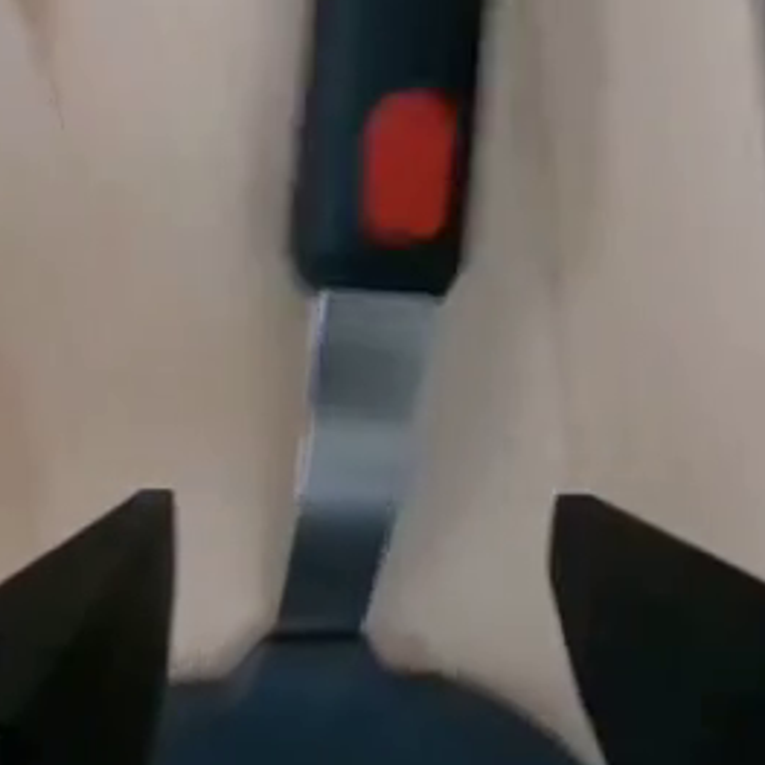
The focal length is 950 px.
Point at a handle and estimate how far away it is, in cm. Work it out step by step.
Location: (391, 106)
Edge pixels: (309, 64), (474, 79)
Apparent span = √((474 − 309)² + (79 − 64)²) = 166 px
Physical span ≈ 2.4 cm
Depth = focal length × physical span / apparent span = 950 × 2.4 / 166 = 13.7 cm
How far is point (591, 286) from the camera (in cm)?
16.9
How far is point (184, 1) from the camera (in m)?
0.143
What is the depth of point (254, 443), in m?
0.156
